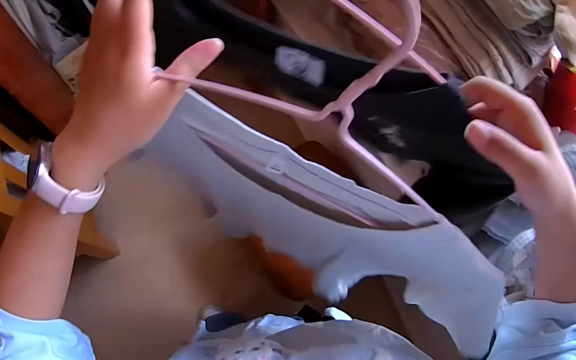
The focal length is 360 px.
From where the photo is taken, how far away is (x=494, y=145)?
0.184 metres

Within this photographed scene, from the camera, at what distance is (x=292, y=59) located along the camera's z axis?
28.9cm

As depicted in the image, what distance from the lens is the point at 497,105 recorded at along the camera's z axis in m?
0.205

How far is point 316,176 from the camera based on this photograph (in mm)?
264

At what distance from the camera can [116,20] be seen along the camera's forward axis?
18.9 centimetres

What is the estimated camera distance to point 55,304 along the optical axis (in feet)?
0.789

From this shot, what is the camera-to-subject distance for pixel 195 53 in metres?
0.220

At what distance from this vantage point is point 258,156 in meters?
0.272

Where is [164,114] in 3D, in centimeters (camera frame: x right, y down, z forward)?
(-7.9, -4.3, 22.0)

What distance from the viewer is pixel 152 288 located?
1491mm
